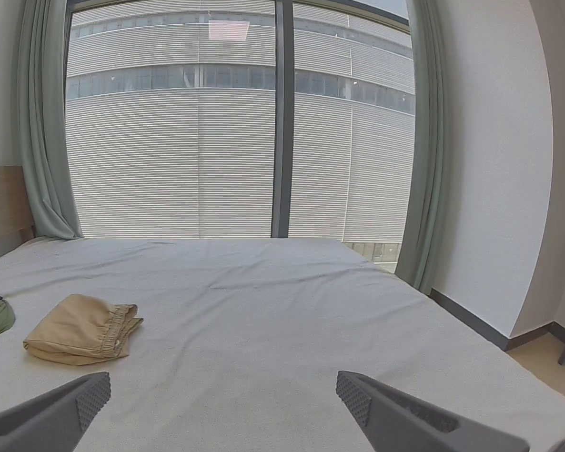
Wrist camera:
Not the pixel distance, the real one: how far is point <34, 74> from point <387, 165>, in m? Roughly is fine. around 2.3 meters
Assess if point <234, 351> is at a larger distance from the camera than point <443, 298>. Write 1 for yes and 0 for no. 0
How far into the scene is point <315, 94>, counting from the camera, in m? Roughly is fine. around 1.5 meters
Along the viewing direction, how far away is point <405, 176>, in m? Roughly is fine. around 1.8 meters
4.1 meters — is point <387, 165> closer than that to the camera? Write 1 for yes and 0 for no. 1
Tell me if point <77, 161> is nearer to the camera than 0.8 meters. Write 1 for yes and 0 for no. 0
camera to point <34, 74> distance pls
(Unit: m) Roughly is fine. around 0.8 meters
Estimate the real-world distance between point <315, 94> and point <405, 176>. (Unit: m) Roughly is fine. around 0.8 meters
